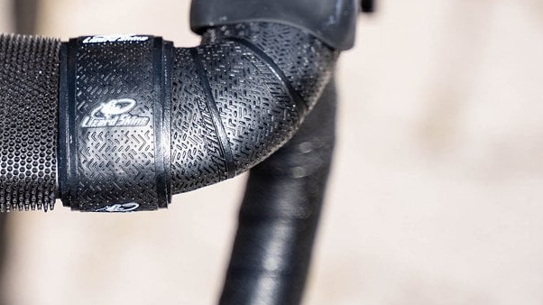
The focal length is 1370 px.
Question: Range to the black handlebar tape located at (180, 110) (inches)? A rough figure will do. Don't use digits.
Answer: Thirteen inches

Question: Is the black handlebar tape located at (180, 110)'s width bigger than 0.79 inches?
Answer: Yep

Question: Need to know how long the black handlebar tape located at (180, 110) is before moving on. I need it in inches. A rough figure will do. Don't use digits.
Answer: Three inches

